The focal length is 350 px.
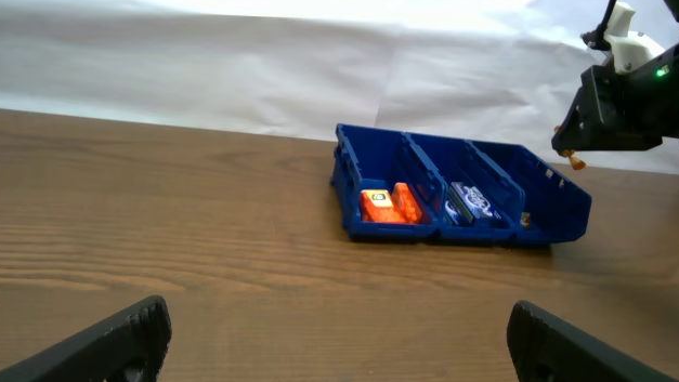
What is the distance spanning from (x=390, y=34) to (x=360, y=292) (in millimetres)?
403

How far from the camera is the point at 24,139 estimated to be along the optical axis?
1.491 ft

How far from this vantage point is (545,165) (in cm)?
49.0

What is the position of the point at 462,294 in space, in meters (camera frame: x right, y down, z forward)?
(0.126, 0.106, 0.361)

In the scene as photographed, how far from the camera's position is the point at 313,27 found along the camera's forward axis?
52.3 centimetres

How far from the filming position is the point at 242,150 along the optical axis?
540mm

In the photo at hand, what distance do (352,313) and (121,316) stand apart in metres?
0.254

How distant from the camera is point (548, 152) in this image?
722 mm

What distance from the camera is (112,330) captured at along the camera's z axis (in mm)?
77

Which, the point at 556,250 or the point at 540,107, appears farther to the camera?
the point at 540,107

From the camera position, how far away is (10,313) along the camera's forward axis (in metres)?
0.253

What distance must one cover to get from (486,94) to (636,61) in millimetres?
294

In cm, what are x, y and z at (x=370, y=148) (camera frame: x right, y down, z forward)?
(4.5, -6.1, 50.6)

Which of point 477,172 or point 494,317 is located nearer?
point 494,317

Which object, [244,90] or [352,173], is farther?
[244,90]

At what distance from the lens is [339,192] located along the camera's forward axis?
0.450 metres

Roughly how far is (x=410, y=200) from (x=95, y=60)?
49.7cm
